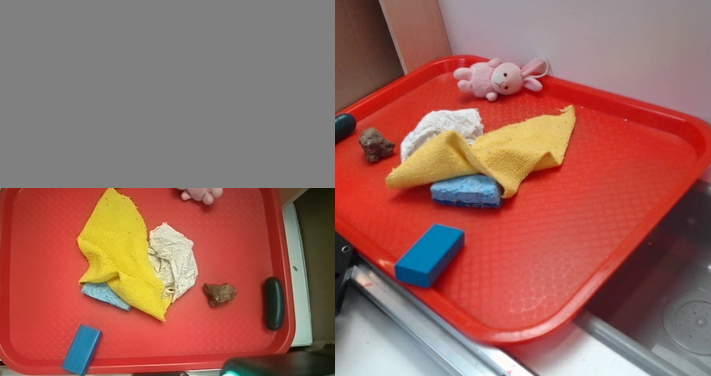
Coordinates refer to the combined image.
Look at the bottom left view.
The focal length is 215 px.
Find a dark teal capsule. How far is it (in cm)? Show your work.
Pixel: (273, 302)
Opposite edges: (273, 277), (276, 330)
Span in the image = sqrt((276 - 273)**2 + (330 - 277)**2) = 53 px
Actual span ~ 7.5 cm
Depth = focal length * actual span / span in the image = 215 * 7.5 / 53 = 30.4 cm
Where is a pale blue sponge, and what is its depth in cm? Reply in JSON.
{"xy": [101, 294], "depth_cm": 29.4}
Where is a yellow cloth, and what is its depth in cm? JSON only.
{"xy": [119, 253], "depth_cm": 29.2}
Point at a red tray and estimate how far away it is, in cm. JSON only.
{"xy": [36, 344], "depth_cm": 29.1}
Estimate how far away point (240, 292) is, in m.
0.31
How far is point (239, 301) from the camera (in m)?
0.31
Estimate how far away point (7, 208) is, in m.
0.30
